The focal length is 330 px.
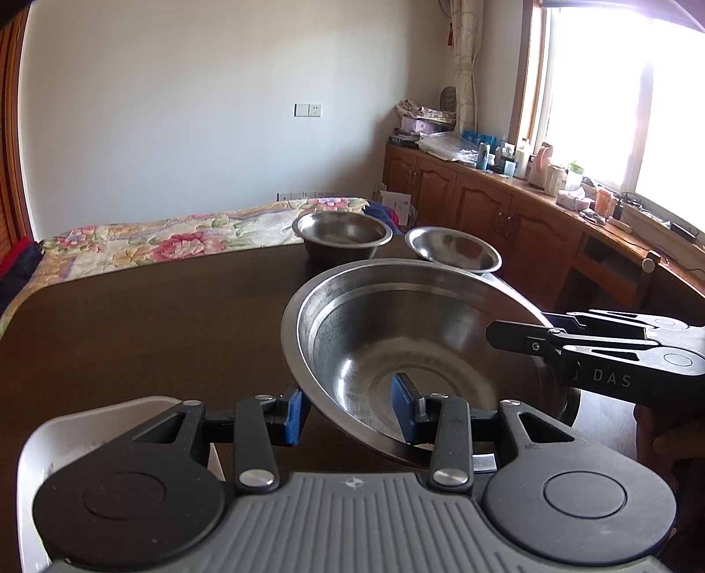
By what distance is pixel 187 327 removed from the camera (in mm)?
283

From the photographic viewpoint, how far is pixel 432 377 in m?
0.207

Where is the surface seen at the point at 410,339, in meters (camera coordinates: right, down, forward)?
(0.037, 0.023, 0.224)

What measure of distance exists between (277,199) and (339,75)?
0.933m

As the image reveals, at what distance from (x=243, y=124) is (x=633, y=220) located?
2.136 metres

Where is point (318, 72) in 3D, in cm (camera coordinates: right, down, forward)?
(-24.5, -144.2, 165.0)

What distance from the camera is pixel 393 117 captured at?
201.0 cm

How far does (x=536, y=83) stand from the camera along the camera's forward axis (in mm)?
1365

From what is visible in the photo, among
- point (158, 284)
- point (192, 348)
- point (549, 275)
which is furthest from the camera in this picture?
point (549, 275)

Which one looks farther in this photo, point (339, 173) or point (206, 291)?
point (339, 173)

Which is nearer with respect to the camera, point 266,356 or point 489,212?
point 266,356

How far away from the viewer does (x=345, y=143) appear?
6.579ft

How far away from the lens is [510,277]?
4.511ft

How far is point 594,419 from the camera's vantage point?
0.774ft

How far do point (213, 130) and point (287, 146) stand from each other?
1.597ft

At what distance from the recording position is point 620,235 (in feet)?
3.124

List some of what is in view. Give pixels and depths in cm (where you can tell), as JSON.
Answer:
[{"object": "pale tray", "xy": [48, 441]}, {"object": "dark table", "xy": [154, 335], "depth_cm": 26.7}, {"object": "floral bedspread", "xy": [145, 243], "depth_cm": 97.7}, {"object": "large steel bowl", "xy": [413, 353], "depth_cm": 21.9}]

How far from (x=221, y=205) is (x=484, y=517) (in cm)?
215.6
